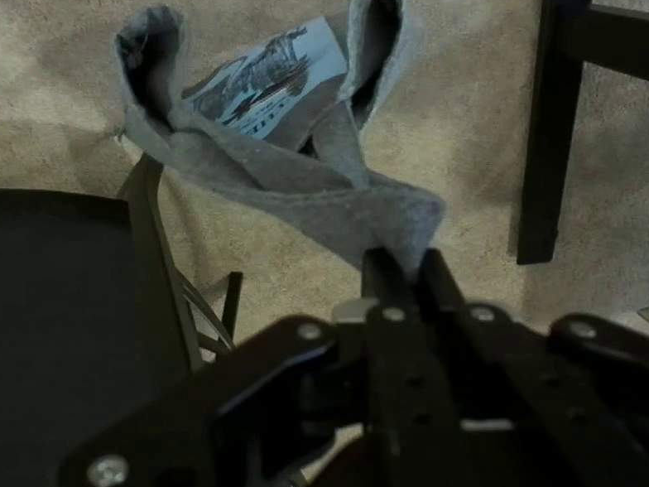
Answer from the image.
Distance of the spot at 597,195 from the lens in millimetres? Roughly is fine. Answer: 1369 millimetres.
What depth would a depth sensor at the camera report for the spot at 374,339 in millimetres? Roughly is fine. Answer: 118 millimetres.
Give me the range from the camera to the dark frame leg at 550,127. Measure in millimetres. Roughly is fine. Answer: 1199 millimetres.
When you look at this picture and think about how far things are from the camera, which would you say is nearer, the spot at 564,177 or the spot at 563,41? Answer: The spot at 563,41.
At what distance from the camera does the spot at 486,227 appear in millimetres? Roughly is fine. Answer: 1363 millimetres.
